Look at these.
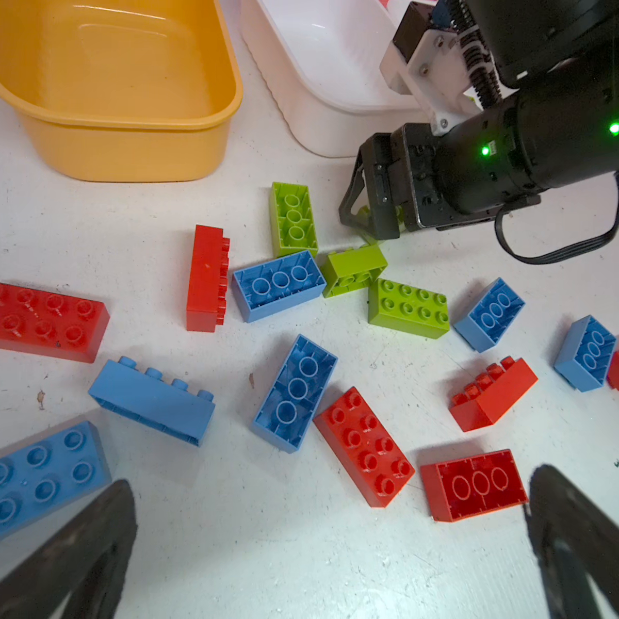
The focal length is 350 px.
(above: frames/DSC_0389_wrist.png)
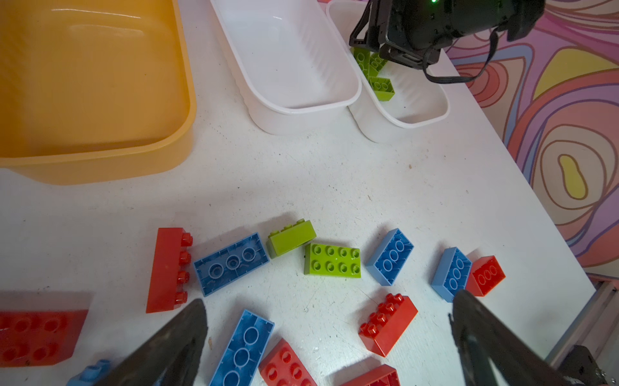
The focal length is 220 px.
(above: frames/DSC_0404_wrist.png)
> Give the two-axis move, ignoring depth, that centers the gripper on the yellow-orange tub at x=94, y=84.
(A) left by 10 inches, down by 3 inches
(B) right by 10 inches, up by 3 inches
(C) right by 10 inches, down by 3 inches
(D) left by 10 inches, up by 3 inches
(D)
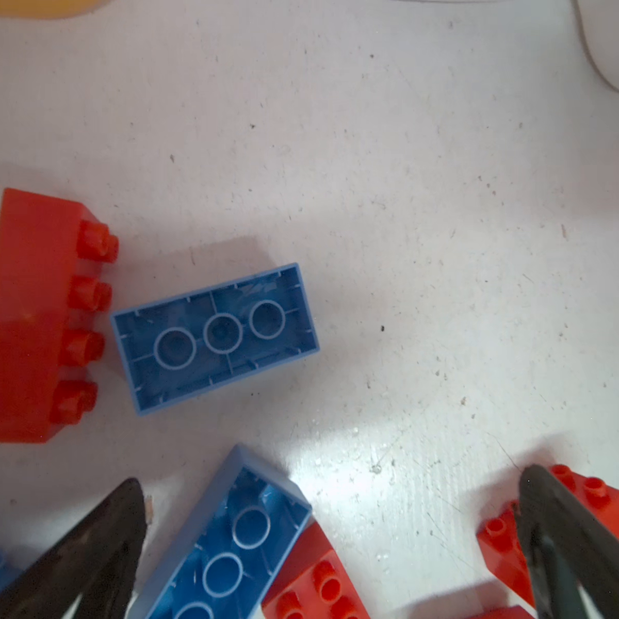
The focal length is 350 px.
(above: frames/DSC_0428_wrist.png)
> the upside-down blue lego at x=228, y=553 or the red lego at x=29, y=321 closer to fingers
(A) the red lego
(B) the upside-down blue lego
(B)
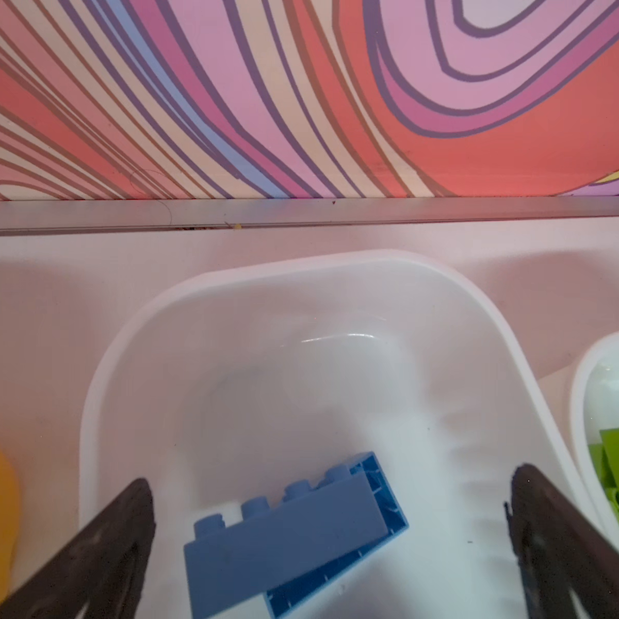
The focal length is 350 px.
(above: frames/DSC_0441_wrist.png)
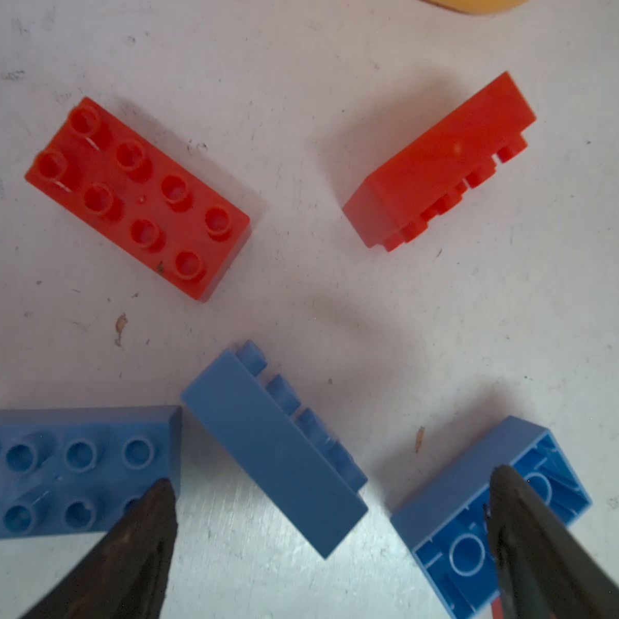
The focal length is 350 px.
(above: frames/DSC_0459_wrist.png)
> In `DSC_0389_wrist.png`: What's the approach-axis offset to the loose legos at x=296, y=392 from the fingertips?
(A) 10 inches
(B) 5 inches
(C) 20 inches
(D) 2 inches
(B)
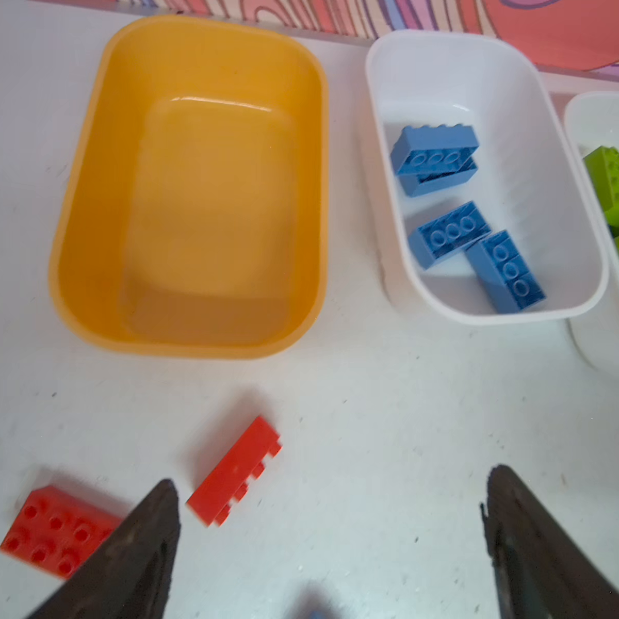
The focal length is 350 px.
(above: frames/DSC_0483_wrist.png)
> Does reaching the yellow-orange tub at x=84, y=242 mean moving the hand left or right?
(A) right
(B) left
(B)
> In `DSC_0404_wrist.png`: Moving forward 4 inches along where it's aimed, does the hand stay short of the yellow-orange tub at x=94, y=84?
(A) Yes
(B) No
(A)
